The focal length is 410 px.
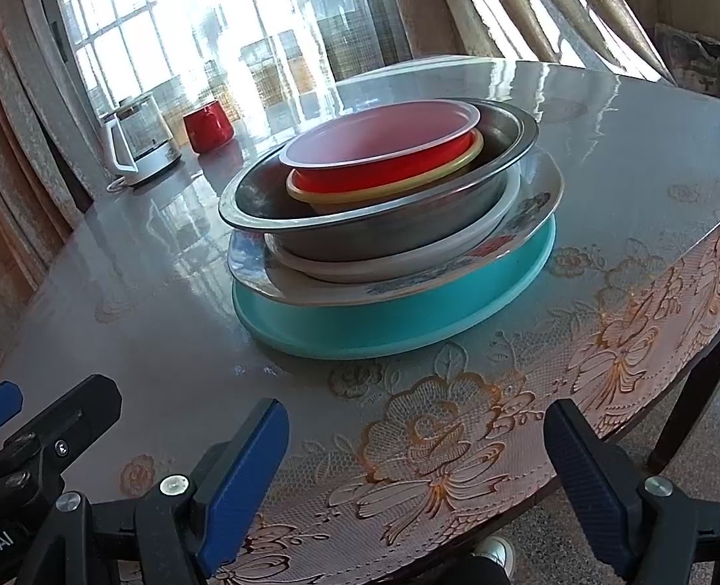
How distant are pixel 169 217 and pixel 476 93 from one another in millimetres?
454

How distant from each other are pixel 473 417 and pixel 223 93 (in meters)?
1.276

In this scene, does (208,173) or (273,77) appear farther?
(273,77)

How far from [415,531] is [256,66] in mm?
1294

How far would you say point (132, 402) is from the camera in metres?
0.217

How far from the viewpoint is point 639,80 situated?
0.436 metres

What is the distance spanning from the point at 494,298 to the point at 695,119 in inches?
14.96

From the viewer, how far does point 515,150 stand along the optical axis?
16.0 cm

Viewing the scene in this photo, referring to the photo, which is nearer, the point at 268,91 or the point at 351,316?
the point at 351,316

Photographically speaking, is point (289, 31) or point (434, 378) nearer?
point (434, 378)

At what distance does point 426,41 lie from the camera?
107.2 cm

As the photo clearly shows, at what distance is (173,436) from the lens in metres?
0.187

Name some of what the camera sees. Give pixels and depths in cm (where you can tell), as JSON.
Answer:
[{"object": "teal plate", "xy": [399, 318], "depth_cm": 19.0}, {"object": "red mug", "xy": [208, 125], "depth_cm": 67.6}, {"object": "white electric kettle", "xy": [138, 146], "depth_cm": 68.6}, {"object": "yellow bowl", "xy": [385, 189], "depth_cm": 18.0}, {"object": "white bowl", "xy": [399, 259], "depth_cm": 17.3}, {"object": "red bowl", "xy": [385, 153]}]

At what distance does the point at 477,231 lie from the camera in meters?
0.174

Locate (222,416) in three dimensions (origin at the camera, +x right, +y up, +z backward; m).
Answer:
(-0.070, -0.061, -0.189)

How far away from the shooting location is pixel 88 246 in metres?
0.531

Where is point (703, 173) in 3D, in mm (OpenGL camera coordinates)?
(265, 96, -222)

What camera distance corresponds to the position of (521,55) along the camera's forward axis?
96.6cm
